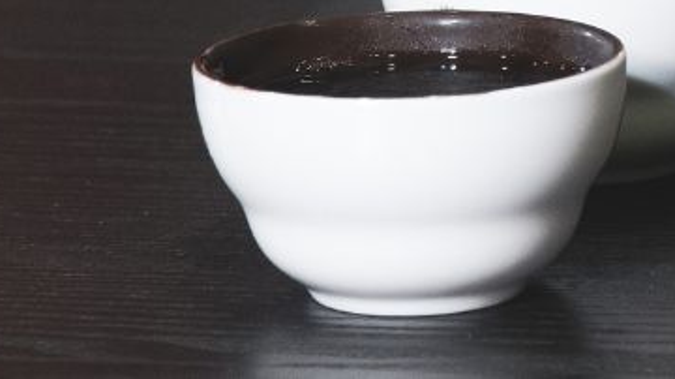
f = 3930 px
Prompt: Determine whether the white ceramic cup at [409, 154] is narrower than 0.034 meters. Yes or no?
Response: no

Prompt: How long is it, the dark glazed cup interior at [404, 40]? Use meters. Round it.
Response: That's around 0.09 meters.

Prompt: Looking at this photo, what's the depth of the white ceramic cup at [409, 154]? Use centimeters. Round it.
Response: Depth: 80 centimeters.

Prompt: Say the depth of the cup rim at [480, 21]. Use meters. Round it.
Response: The depth is 0.85 meters.

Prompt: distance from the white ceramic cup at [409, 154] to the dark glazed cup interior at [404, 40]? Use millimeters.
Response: 57 millimeters

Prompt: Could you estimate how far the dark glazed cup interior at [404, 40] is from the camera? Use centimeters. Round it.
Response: I'd estimate 86 centimeters.

